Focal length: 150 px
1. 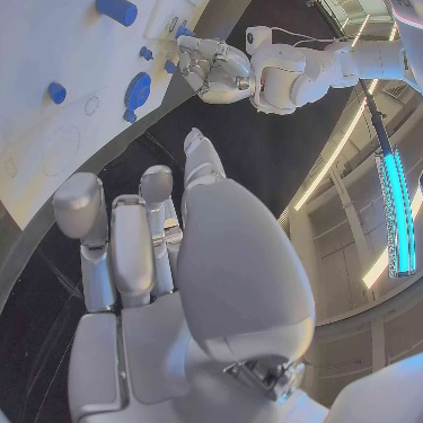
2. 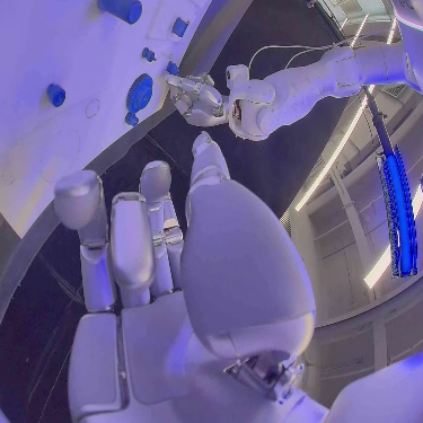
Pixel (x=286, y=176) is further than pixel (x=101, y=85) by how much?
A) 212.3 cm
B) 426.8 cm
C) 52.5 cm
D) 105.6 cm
D)

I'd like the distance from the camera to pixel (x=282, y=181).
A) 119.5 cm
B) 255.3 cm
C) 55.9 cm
A)

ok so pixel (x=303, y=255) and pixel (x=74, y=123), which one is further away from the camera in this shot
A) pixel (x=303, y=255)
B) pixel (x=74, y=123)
A)

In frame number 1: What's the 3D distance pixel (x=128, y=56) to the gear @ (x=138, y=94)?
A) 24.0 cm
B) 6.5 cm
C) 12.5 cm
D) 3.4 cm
B)

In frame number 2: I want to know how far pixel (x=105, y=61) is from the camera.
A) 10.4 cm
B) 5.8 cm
A)

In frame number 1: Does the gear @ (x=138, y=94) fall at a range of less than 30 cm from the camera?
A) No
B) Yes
B)

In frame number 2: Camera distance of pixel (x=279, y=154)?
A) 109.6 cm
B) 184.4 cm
A)

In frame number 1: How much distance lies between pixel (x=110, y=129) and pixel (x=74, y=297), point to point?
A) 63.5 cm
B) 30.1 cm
A)

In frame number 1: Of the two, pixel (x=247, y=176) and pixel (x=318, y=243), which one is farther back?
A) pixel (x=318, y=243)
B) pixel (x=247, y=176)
A)

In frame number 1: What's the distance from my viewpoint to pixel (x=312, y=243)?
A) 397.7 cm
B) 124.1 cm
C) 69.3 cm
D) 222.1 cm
D)

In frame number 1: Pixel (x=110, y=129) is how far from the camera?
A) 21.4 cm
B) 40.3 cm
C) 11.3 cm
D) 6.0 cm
A)

